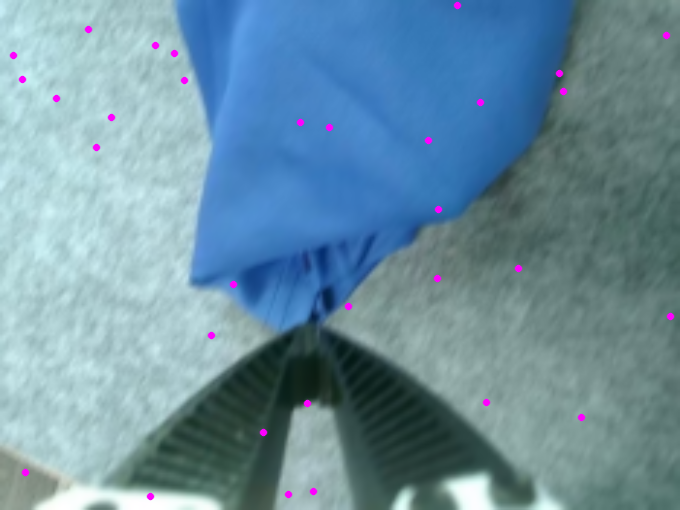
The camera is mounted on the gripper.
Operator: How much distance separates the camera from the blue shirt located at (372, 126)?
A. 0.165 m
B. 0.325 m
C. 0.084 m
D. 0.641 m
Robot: A
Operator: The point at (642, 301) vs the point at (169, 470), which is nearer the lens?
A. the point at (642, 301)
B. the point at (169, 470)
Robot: B
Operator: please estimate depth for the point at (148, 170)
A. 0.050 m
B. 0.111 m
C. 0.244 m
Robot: C
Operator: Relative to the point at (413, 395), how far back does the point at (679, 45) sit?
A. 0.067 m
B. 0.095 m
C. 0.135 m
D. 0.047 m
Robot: B
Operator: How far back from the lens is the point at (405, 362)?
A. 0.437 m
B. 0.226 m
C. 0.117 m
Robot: B
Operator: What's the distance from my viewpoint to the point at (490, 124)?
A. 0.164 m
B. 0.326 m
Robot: A
